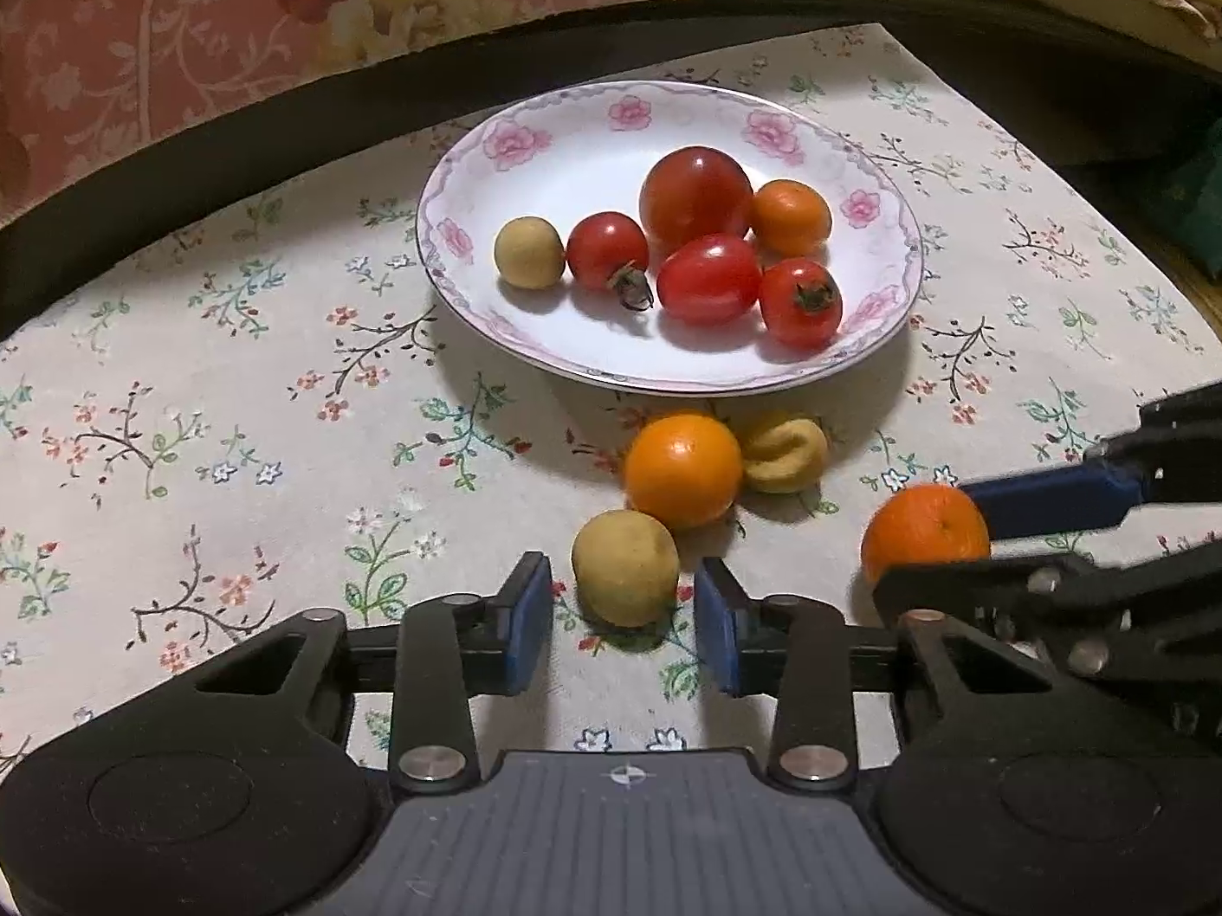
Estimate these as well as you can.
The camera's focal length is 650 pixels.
the tabletop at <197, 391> camera distance: 20.3 centimeters.
the pale yellow fruit at <625, 566> span across: 2.6 centimeters.
camera range to the wrinkled yellow fruit at <785, 452>: 17.9 centimeters.
the white plate vs the larger orange nearer camera: The larger orange.
